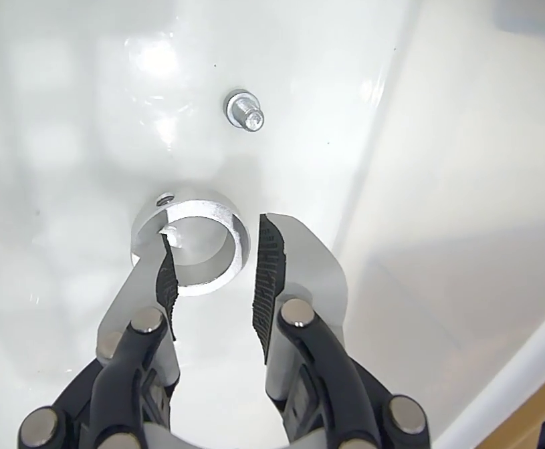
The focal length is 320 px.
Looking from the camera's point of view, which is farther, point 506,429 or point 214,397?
point 506,429

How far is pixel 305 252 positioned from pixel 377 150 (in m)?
0.077

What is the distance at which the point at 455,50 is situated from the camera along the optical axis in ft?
0.463

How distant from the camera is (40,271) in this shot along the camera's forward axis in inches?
5.18

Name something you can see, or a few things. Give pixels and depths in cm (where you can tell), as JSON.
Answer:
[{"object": "bolt", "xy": [243, 111], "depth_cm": 11.2}, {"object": "bin", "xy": [31, 68], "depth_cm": 9.5}, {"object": "ring", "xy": [239, 241]}]

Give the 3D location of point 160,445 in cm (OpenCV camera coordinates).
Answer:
(-2.1, 4.2, 5.6)

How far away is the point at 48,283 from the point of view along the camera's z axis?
0.445ft

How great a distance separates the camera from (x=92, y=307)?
15.0cm

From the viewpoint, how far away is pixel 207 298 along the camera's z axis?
0.171m

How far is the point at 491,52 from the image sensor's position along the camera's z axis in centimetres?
14.9

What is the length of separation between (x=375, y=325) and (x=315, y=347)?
16.1 cm

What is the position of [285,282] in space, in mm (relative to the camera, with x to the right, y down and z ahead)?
(3, 18, 96)

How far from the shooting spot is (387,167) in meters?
0.162

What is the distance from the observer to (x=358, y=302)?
0.209 metres

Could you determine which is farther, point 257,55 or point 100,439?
point 257,55

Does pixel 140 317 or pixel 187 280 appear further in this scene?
pixel 187 280

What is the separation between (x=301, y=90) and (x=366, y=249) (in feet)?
0.323

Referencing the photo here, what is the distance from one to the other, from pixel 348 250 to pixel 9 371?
199mm
